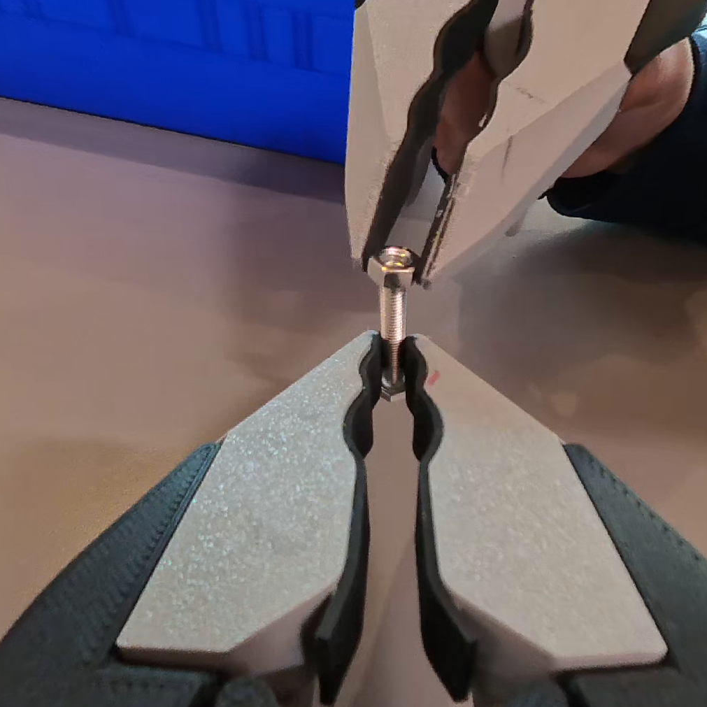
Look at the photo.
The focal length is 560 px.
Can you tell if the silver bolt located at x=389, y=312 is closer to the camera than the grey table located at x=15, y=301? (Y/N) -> Y
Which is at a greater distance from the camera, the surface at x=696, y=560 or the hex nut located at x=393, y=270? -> the hex nut located at x=393, y=270
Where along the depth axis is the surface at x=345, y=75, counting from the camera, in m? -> 0.286 m
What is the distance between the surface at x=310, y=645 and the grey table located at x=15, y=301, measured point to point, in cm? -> 23.6 cm
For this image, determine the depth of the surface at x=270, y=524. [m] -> 0.080 m
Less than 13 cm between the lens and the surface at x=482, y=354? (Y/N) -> N
